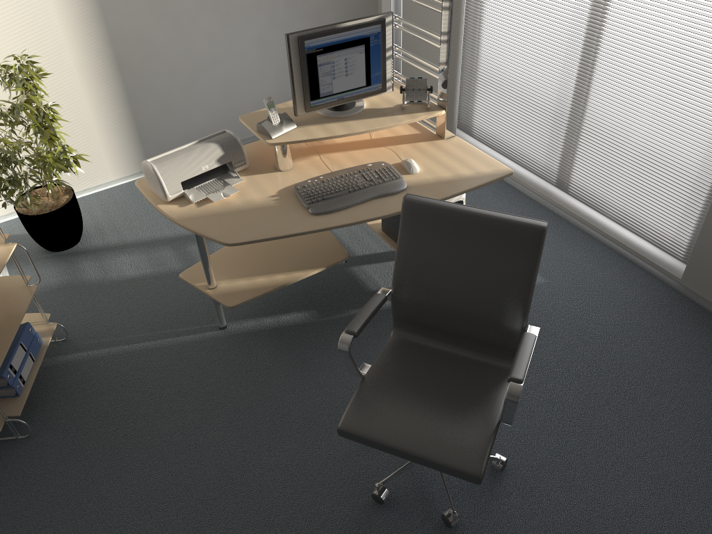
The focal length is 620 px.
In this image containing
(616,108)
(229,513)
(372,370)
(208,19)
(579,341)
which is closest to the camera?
(372,370)

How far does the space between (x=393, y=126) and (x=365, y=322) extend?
1173 millimetres

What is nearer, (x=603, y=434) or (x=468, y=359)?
(x=468, y=359)

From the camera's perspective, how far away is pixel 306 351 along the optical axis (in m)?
2.99

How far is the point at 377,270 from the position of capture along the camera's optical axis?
11.2 ft

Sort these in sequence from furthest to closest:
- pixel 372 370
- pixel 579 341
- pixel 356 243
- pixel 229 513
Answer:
pixel 356 243 → pixel 579 341 → pixel 229 513 → pixel 372 370

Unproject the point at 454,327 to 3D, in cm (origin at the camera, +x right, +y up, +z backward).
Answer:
(35, -22, -221)

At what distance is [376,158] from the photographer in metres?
2.92

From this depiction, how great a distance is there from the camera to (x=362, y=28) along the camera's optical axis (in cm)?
274

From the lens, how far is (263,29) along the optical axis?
13.8ft

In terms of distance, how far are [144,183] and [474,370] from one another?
171cm

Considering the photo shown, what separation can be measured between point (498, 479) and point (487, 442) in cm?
60

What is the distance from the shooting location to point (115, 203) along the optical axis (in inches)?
160

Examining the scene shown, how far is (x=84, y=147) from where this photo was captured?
4.00 metres

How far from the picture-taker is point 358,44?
2771 millimetres

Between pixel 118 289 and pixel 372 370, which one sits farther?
pixel 118 289

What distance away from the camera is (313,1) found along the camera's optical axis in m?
4.30

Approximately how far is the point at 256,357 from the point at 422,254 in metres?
1.20

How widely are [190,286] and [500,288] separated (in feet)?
6.34

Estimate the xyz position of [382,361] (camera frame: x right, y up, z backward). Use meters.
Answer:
(0.09, -0.34, -2.24)

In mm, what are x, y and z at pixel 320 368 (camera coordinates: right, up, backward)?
(-165, -479, -2899)

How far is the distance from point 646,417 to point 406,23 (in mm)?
2109

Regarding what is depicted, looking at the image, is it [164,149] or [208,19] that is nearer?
[208,19]
